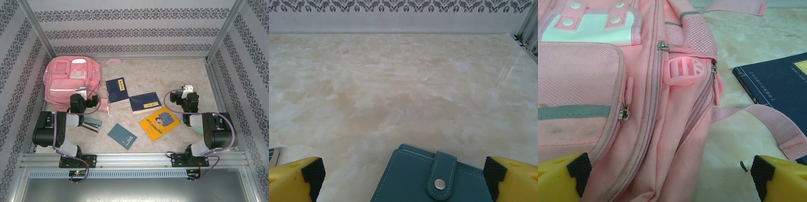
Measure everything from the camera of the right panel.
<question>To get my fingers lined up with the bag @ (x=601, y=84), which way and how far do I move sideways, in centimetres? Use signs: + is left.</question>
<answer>5.8</answer>
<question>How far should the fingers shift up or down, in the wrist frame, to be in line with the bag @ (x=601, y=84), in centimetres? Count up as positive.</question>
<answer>2.5</answer>
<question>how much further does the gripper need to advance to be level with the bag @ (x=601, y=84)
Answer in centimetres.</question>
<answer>6.1</answer>
